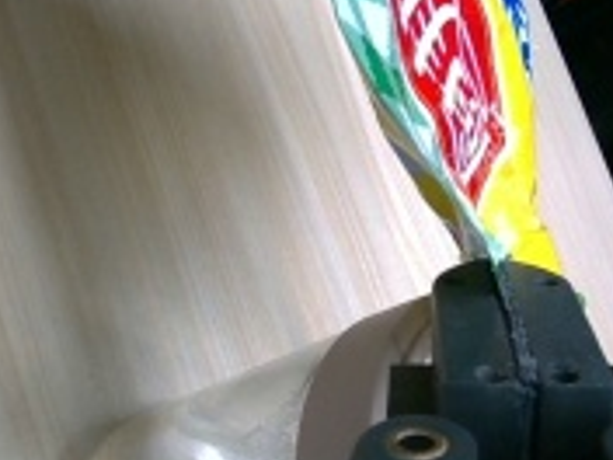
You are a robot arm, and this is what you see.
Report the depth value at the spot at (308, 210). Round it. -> Depth: 28 centimetres.
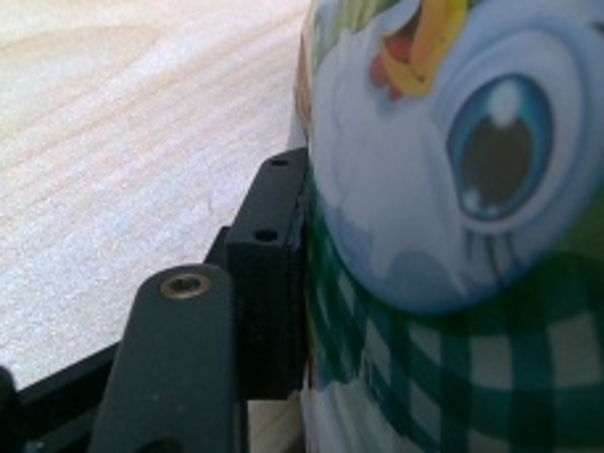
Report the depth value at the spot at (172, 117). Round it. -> Depth: 14 centimetres.
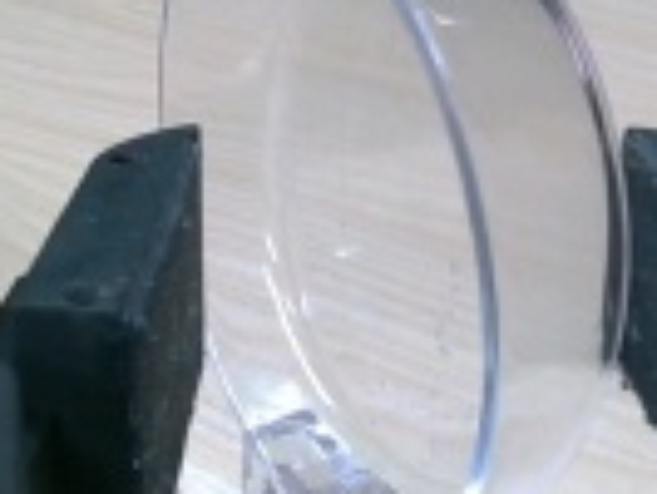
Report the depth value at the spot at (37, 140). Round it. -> Depth: 43 centimetres.
